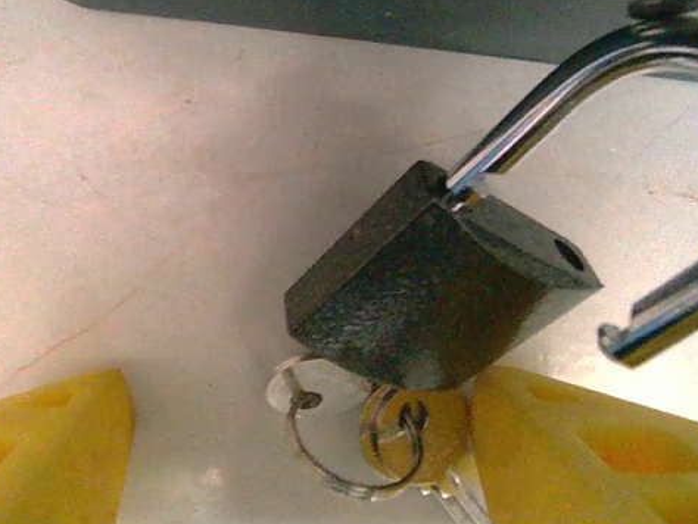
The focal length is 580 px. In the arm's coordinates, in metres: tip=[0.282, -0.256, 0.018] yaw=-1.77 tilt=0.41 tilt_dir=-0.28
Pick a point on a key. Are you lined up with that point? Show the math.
Key: at (414, 434)
Where the gripper would land: (299, 398)
Gap right in the picture ≈ 0.017 m
Gap up in the picture ≈ -0.003 m
Picture right, in the arm's axes = (cos(yaw), sin(yaw)) = (cos(-1.77), sin(-1.77)) = (-0.198, -0.980)
Picture up, in the arm's axes = (-sin(yaw), cos(yaw)) = (0.980, -0.198)
Move = gap right × picture right + gap up × picture up = 0.017 × (-0.198, -0.980) + (-0.003) × (0.980, -0.198) = (-0.006, -0.016) m
Goal = tip + move = (0.282, -0.256) + (-0.006, -0.016) = (0.276, -0.272) m
Length of the move = √((-0.006)² + (-0.016)²) = 0.017 m
Lined up (within 0.02 m)? 0.017 < 0.02, so yes
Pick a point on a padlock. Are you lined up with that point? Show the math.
Padlock: at (436, 295)
Where the gripper would land: (299, 398)
Gap right in the picture ≈ 0.016 m
Gap up in the picture ≈ 0.023 m
Picture right, in the arm's axes = (cos(yaw), sin(yaw)) = (cos(-1.77), sin(-1.77)) = (-0.198, -0.980)
Picture up, in the arm's axes = (-sin(yaw), cos(yaw)) = (0.980, -0.198)
Move = gap right × picture right + gap up × picture up = 0.016 × (-0.198, -0.980) + 0.023 × (0.980, -0.198) = (0.019, -0.020) m
Goal = tip + move = (0.282, -0.256) + (0.019, -0.020) = (0.301, -0.276) m
Length of the move = √(0.019² + (-0.020)²) = 0.028 m
Lined up (within 0.02 m)? 0.028 ≥ 0.02, so no
